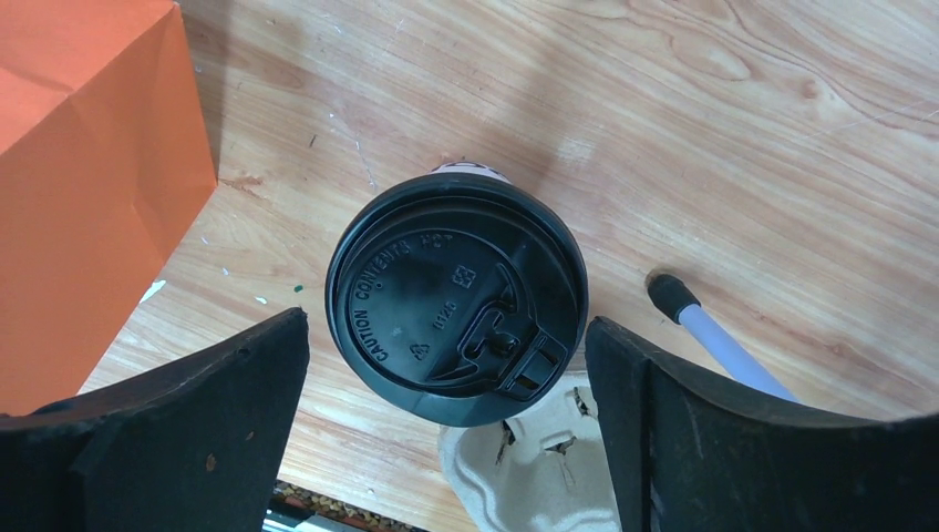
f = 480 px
The orange paper bag located at <112, 165> to the left of the fingertips? Return a boolean.
true

To get the orange paper bag located at <112, 165> over to the black lid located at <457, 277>, would it have to go right or left in the image?
right

in the photo, does the black lid have to go down or up to get to the orange paper bag located at <112, 165>?
up

Hey, if I nudge the gripper 0.1 m forward, are the fingertips going to end up short of the orange paper bag located at <112, 165>? Return a boolean.
false

